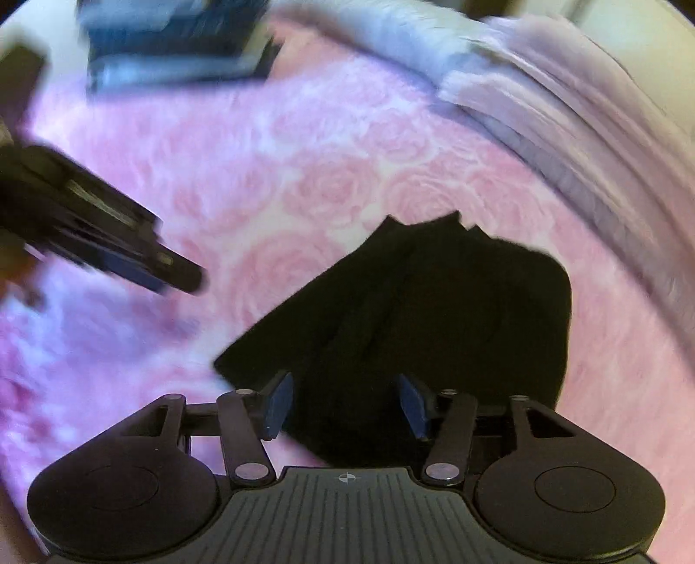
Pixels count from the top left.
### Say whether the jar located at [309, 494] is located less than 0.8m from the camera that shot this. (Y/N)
no jar in this image

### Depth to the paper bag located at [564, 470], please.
paper bag not visible

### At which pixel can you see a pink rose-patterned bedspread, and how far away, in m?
[330, 174], 0.342m

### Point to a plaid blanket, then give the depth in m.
no plaid blanket in view

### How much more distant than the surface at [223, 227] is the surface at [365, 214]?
~0.045m

